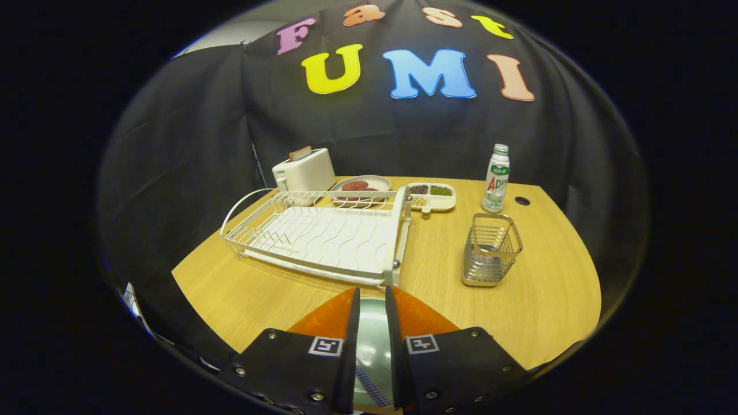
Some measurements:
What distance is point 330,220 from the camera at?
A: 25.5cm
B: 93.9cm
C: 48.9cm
C: 48.9cm
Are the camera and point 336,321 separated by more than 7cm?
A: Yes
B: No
A: Yes
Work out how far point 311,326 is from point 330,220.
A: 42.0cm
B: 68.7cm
A: 42.0cm
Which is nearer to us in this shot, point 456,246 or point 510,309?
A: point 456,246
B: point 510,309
B: point 510,309
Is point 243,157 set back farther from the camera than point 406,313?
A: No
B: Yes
B: Yes
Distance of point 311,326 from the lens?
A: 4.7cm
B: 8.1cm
B: 8.1cm
